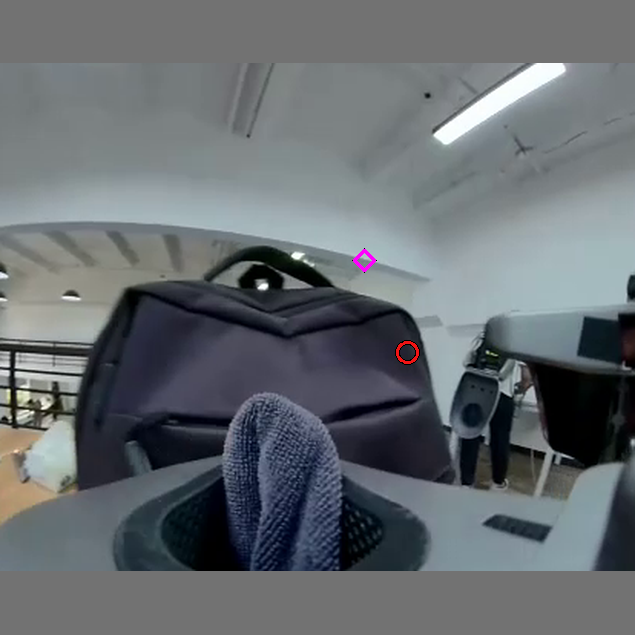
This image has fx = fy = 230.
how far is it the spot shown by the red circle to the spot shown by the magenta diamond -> around 107.4 inches
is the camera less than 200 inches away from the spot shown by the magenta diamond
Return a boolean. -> true
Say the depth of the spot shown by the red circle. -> around 8.5 inches
